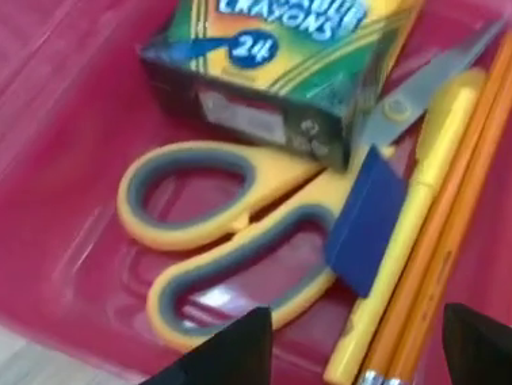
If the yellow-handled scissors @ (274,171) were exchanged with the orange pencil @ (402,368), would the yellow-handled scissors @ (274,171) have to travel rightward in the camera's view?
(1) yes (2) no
(1)
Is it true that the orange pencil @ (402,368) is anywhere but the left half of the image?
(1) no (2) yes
(2)
